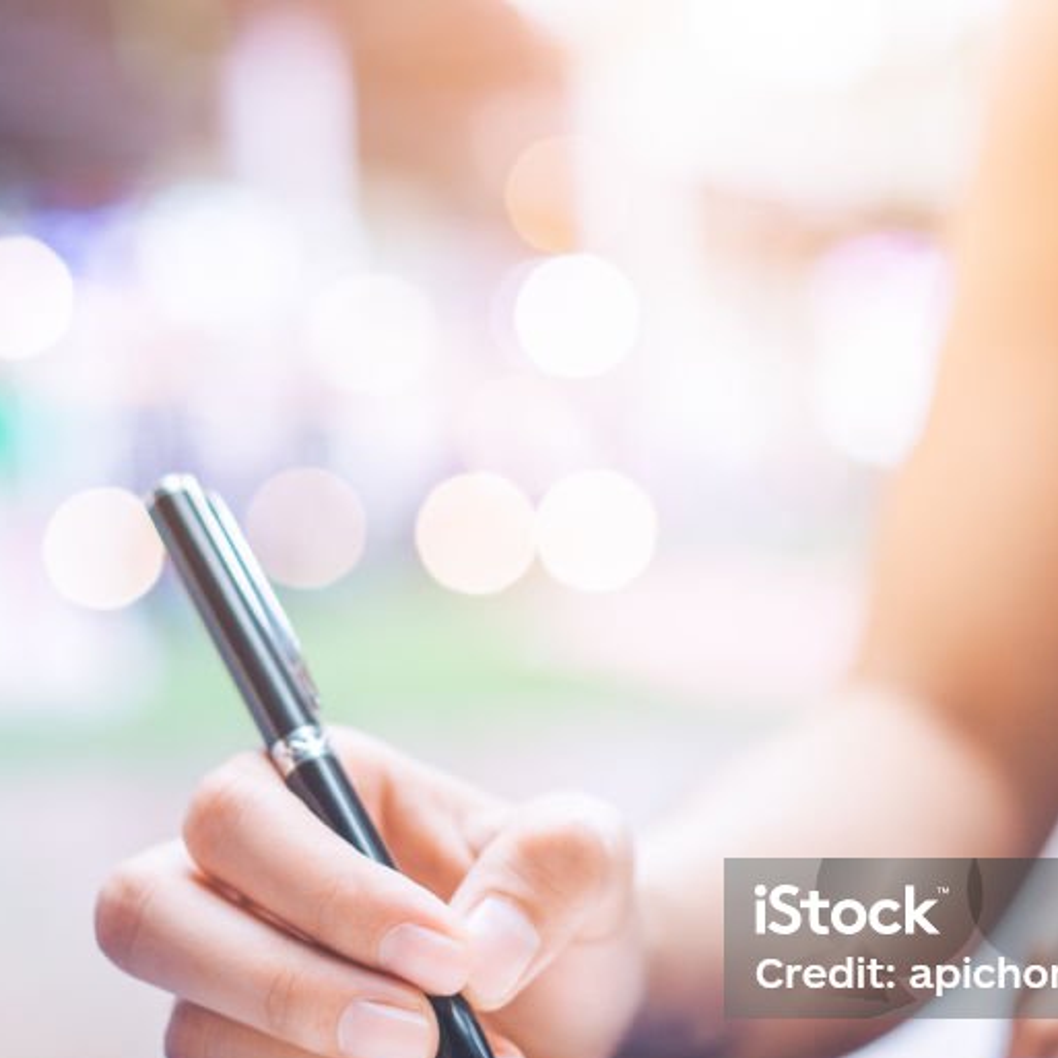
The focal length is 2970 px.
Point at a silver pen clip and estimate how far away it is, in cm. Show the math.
Position in the image: (258, 594)
Endpoints: (203, 491), (318, 708)
Apparent span = sqrt((318 - 203)^2 + (708 - 491)^2) = 246 px
Physical span: about 4.0 cm
Distance from the camera = focal length * physical span / apparent span = 2970 * 4.0 / 246 = 48.3 cm
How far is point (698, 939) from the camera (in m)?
0.533
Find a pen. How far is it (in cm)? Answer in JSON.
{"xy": [310, 759], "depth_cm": 47.2}
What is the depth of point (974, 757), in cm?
61.1
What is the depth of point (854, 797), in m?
0.573
